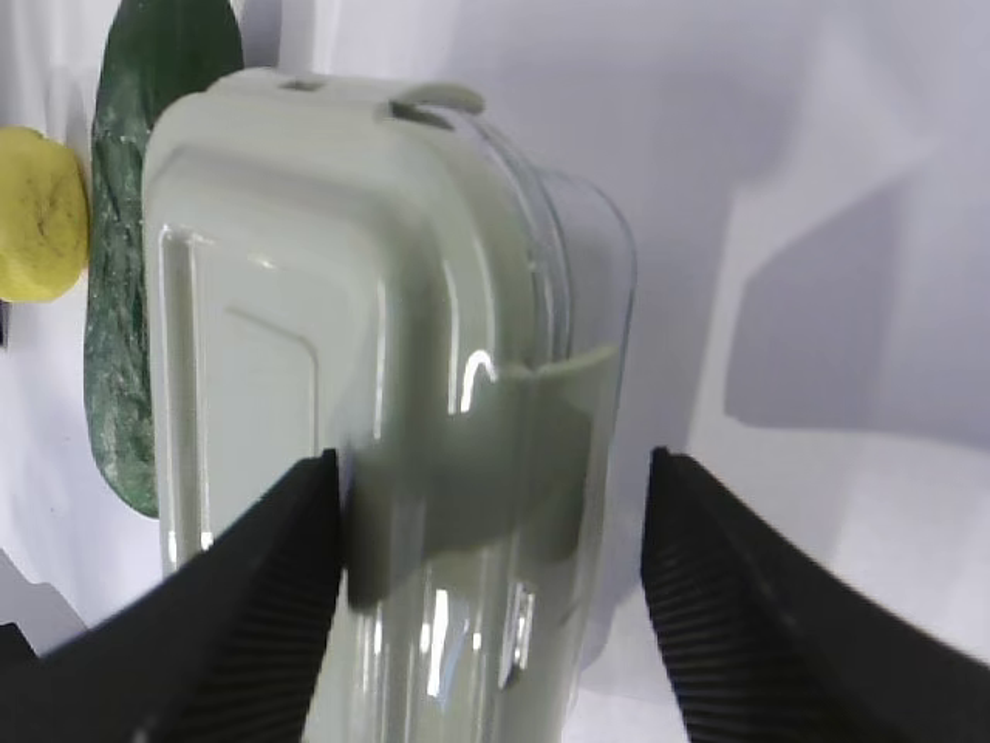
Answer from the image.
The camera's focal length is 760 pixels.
For the jaws to reach the lid clip @ (511, 395), they need to travel 0.3 cm to the right, 2.6 cm up and 1.2 cm back.
